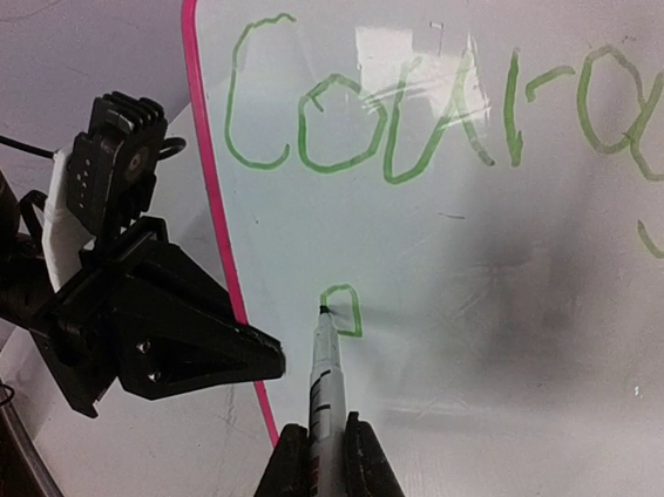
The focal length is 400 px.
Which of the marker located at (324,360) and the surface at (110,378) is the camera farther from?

The surface at (110,378) is deeper.

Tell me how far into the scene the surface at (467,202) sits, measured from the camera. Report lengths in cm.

Depth: 11.0 cm.

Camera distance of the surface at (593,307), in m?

Around 0.108 m.

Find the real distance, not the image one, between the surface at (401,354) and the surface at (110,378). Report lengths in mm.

About 140 mm.

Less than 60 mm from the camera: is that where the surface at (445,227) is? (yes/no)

No

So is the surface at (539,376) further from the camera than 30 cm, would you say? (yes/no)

No

